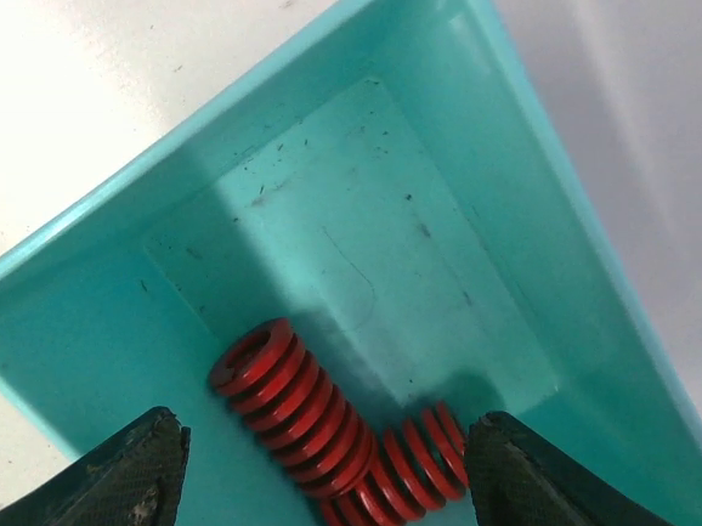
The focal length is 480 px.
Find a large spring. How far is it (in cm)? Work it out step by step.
Pixel: (272, 382)
Opposite edges: (238, 340), (359, 480)
Size in pixels = √((359 − 238)² + (480 − 340)²) = 185 px
Physical size ≈ 5.9 cm
Distance = focal length × physical size ÷ size in pixels = 480 × 5.9 ÷ 185 = 15.3 cm
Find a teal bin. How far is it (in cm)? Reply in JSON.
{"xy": [378, 191], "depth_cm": 14.9}
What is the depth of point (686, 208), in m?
0.154
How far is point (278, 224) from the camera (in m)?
0.151
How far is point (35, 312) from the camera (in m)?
0.104
